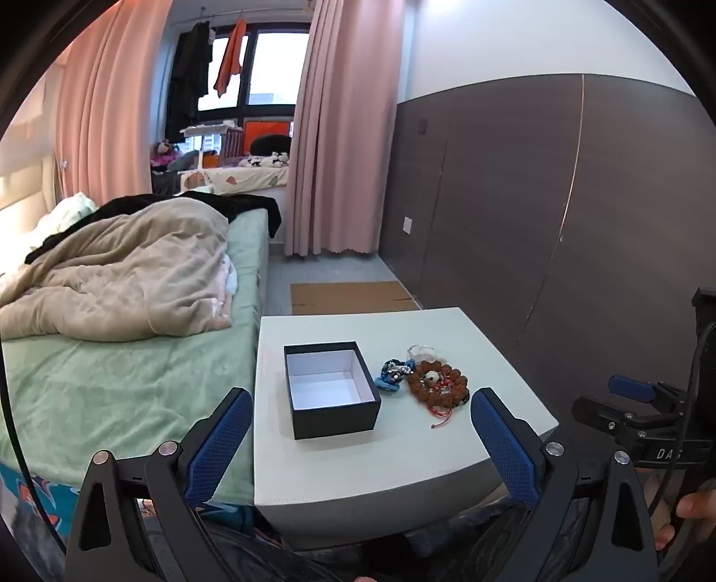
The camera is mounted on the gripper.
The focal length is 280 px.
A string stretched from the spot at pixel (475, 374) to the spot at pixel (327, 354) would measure 25 centimetres.
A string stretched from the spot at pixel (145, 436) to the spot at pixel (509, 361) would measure 101 centimetres.
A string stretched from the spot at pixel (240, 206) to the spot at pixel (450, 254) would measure 104 centimetres.
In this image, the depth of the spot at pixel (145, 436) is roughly 25 centimetres.
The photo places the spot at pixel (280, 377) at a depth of 39 centimetres.
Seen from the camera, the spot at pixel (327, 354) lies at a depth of 39 centimetres.
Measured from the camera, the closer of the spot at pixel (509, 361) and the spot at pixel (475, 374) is the spot at pixel (475, 374).
